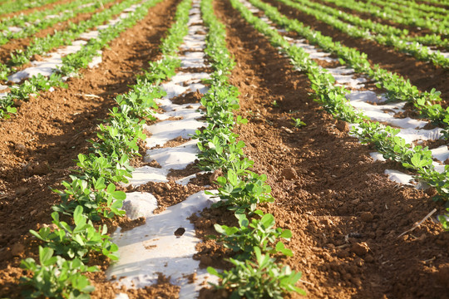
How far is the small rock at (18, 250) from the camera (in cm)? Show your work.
Opposite edges: (11, 249), (24, 249)
True size ~ 9.4 cm
Size in pixels = 24 - 11 = 13 px
Focal length ~ 360 px
Depth = focal length * true size / size in pixels = 360 * 9.4 / 13 = 260.3 cm
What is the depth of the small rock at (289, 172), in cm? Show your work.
Opposite edges: (281, 174), (297, 174)
True size ~ 18.4 cm
Size in pixels = 297 - 281 = 16 px
Depth = focal length * true size / size in pixels = 360 * 18.4 / 16 = 414.0 cm
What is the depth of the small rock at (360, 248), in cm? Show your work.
Opposite edges: (350, 249), (369, 249)
True size ~ 15.3 cm
Size in pixels = 369 - 350 = 19 px
Depth = focal length * true size / size in pixels = 360 * 15.3 / 19 = 289.9 cm
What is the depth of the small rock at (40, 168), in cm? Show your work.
Opposite edges: (28, 169), (50, 168)
True size ~ 25.0 cm
Size in pixels = sqrt((50 - 28)**2 + (169 - 168)**2) = 22 px
Depth = focal length * true size / size in pixels = 360 * 25.0 / 22 = 409.1 cm
